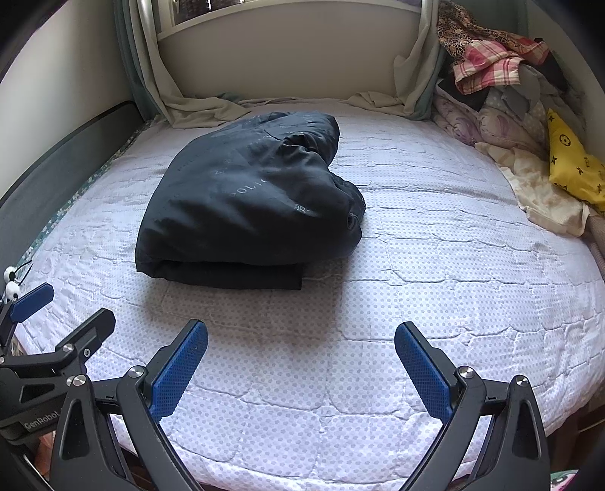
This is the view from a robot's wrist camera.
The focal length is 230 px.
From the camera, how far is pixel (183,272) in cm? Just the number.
24.2
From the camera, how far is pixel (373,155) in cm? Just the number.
46.5
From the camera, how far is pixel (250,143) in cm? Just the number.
25.7
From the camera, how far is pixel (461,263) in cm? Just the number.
25.0
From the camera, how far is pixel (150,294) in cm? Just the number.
25.4
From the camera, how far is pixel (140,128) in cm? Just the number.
86.1
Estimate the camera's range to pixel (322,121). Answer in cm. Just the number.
28.8
